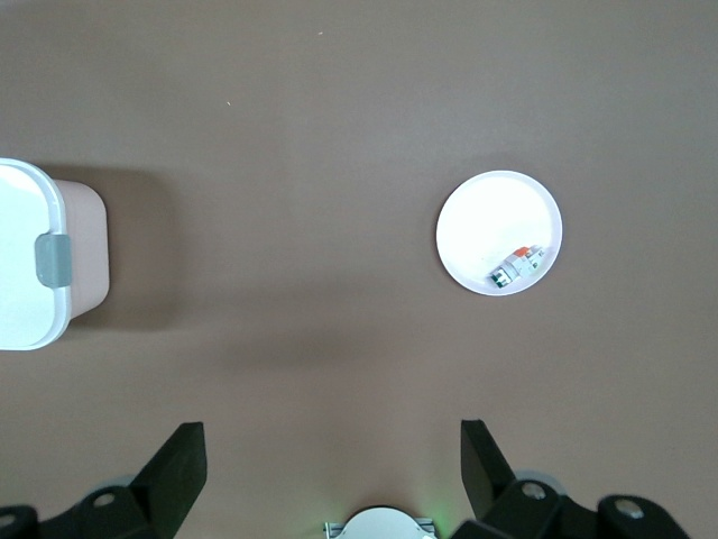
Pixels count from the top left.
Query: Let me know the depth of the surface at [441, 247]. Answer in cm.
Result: 65.0 centimeters
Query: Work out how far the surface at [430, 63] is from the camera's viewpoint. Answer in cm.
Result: 62.3 centimeters
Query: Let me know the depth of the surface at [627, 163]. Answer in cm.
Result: 63.4 centimeters
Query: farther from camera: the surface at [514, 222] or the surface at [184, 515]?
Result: the surface at [514, 222]
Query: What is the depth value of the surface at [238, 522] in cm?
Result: 74.8 centimeters
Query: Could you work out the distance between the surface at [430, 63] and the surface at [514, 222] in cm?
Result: 26.3 centimeters
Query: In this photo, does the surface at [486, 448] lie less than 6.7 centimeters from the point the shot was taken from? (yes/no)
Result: no
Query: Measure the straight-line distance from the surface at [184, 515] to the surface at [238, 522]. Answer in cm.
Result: 73.5 centimeters
